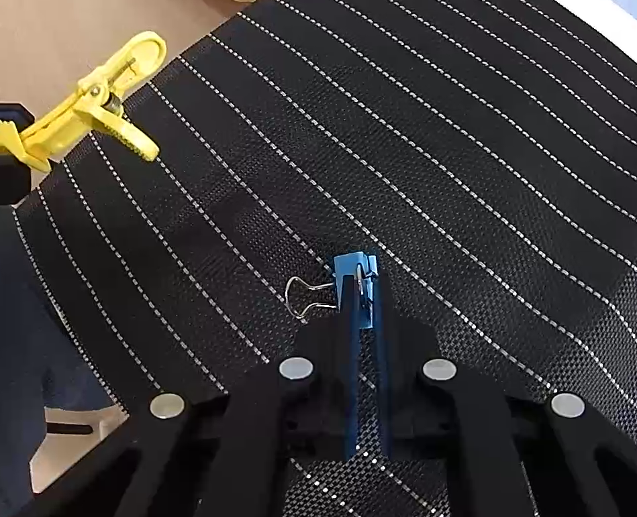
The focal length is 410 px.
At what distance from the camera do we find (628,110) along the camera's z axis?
15.4 cm

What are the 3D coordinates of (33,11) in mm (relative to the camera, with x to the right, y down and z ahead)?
(-917, -696, 879)

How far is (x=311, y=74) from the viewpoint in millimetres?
173

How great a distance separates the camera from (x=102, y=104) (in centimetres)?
9.4

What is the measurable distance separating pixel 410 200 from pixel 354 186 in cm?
2.2

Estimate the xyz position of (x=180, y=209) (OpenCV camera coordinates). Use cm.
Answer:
(-5.7, -1.9, 16.3)

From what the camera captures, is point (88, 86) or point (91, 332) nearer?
point (88, 86)

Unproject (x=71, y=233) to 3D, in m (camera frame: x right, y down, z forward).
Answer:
(-0.114, -0.007, 0.166)

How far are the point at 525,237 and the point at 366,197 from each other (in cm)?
6.5

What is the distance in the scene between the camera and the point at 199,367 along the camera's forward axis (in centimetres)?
14.8

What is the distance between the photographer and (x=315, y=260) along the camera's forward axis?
153mm

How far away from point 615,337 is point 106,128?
188mm

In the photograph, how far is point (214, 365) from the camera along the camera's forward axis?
0.148 m

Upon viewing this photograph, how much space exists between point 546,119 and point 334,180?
10.1 centimetres

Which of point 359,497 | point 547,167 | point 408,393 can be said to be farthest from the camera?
point 547,167

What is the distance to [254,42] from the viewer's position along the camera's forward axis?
181 millimetres

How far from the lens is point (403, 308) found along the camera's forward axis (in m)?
0.146

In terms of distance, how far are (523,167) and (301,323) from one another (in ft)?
0.358

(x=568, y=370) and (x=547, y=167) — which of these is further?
(x=547, y=167)

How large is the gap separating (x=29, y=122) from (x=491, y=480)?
0.487 ft

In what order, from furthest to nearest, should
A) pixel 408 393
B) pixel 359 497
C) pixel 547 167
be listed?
1. pixel 547 167
2. pixel 359 497
3. pixel 408 393

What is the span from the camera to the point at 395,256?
0.151 m

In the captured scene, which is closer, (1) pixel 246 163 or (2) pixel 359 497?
(2) pixel 359 497
